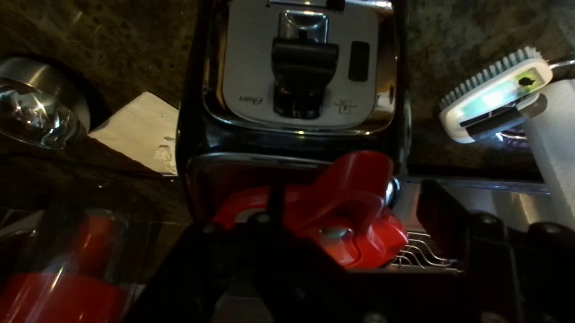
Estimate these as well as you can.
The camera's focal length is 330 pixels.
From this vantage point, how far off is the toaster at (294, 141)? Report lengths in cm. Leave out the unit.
18.2
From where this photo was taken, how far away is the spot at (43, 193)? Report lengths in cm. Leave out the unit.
65.5
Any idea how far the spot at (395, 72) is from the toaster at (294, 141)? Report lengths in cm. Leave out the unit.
8.3
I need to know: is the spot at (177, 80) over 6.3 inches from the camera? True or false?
true
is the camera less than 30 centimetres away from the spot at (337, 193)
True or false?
true
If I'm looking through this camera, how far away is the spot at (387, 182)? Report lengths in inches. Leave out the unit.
6.3
